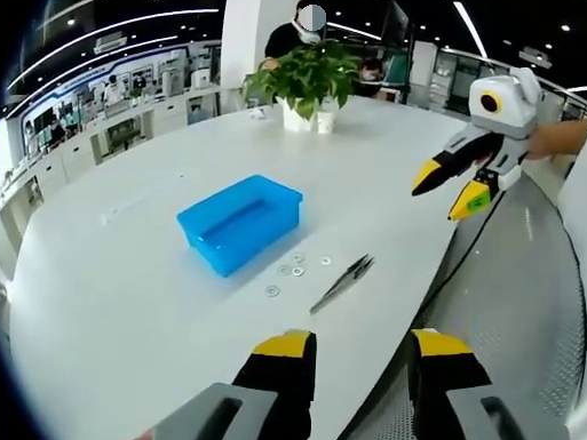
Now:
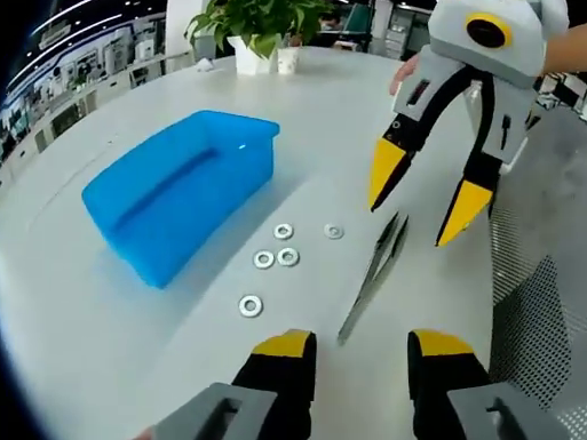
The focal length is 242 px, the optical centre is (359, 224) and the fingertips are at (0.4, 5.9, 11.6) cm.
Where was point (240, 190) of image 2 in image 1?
[277, 232]
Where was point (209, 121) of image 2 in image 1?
[261, 184]
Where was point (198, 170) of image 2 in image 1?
[252, 214]
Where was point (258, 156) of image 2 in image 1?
[288, 213]
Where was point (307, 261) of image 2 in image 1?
[307, 275]
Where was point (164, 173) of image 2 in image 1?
[229, 212]
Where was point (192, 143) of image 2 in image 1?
[249, 195]
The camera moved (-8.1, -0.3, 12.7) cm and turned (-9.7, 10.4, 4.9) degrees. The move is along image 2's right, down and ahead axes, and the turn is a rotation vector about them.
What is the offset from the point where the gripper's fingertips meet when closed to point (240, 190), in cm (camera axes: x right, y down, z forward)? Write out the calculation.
Same point in image 1: (277, 232)
Lens distortion: too large to triangulate
Estimated depth ≈ 18.1 cm
Right of the camera ≈ -9.7 cm
Down from the camera ≈ -2.8 cm
Offset = (right, down, depth) - fingertips = (-9.7, -2.8, 18.1) - (0.4, 5.9, 11.6) = (-10.1, -8.7, 6.5) cm
Between the fingers? no
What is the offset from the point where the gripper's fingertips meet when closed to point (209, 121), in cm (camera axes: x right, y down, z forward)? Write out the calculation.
Same point in image 1: (261, 184)
Lens distortion: too large to triangulate
Estimated depth ≈ 21.2 cm
Right of the camera ≈ -16.5 cm
Down from the camera ≈ -11.4 cm
Offset = (right, down, depth) - fingertips = (-16.5, -11.4, 21.2) - (0.4, 5.9, 11.6) = (-16.9, -17.3, 9.6) cm
Between the fingers? no
